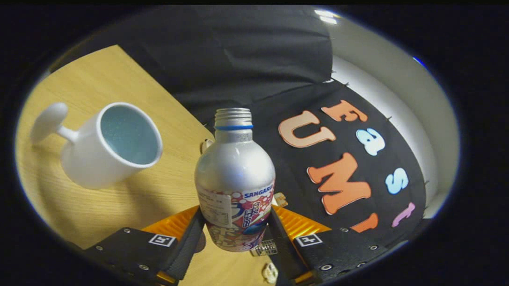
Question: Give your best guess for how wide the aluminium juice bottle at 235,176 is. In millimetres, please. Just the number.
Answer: 60

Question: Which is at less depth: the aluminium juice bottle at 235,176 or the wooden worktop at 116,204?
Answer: aluminium juice bottle

